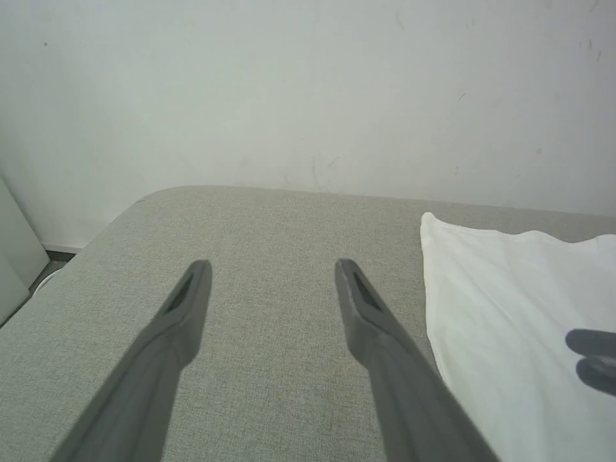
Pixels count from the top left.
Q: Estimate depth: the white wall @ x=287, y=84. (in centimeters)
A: 54.3 cm.
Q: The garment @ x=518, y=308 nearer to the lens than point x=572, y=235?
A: Yes.
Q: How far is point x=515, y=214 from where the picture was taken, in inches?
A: 17.1 in.
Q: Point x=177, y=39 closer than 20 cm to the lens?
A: No.
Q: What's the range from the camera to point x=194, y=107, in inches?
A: 23.2 in.
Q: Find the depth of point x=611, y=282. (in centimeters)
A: 31.5 cm.
